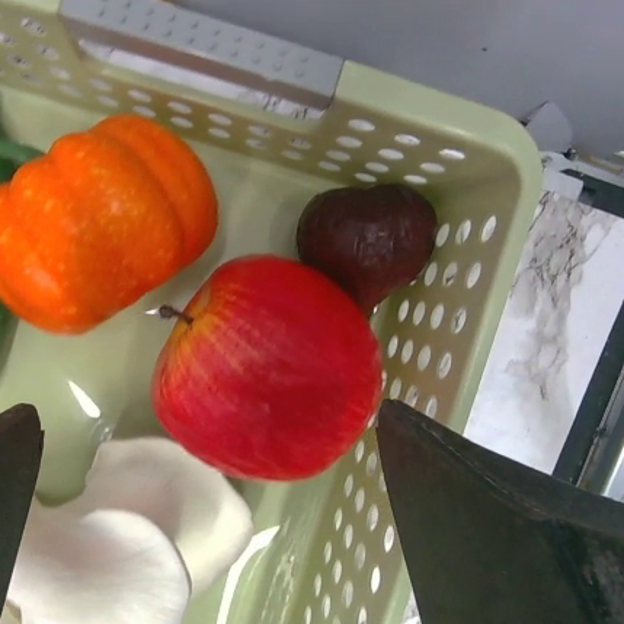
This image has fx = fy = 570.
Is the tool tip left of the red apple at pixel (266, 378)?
yes
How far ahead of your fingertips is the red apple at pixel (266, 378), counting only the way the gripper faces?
2.2 centimetres
